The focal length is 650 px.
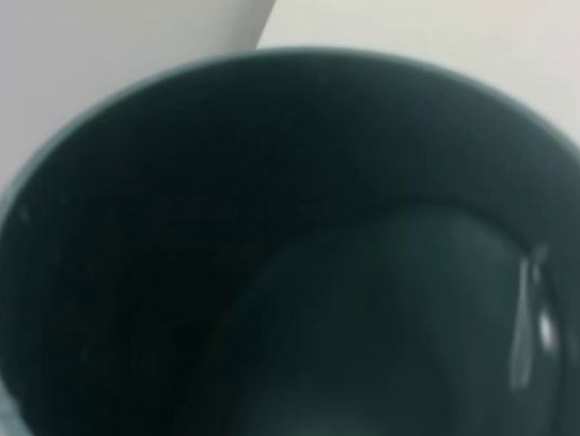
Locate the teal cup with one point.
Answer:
[307, 279]

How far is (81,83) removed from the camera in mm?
389

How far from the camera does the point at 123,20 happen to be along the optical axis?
383 mm

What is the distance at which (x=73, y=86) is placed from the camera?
1.272ft

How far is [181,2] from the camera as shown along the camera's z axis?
39.1cm

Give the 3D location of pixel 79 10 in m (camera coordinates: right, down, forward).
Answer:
(-0.119, -0.117, 0.371)

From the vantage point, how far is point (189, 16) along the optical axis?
39.6cm

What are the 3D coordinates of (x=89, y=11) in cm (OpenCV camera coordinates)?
(-11.4, -11.7, 37.4)

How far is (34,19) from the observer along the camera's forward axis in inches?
14.36

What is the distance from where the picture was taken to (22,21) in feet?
1.191

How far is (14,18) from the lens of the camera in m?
0.361
